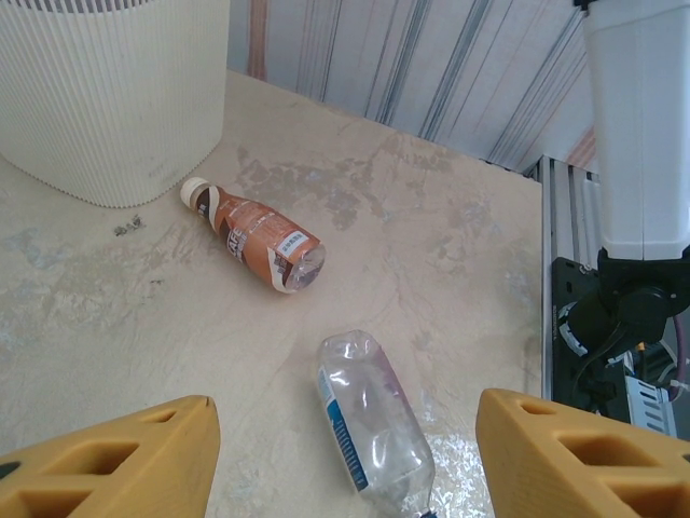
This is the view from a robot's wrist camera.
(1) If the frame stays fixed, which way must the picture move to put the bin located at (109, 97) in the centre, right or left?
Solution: right
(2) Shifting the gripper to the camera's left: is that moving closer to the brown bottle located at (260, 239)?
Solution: yes
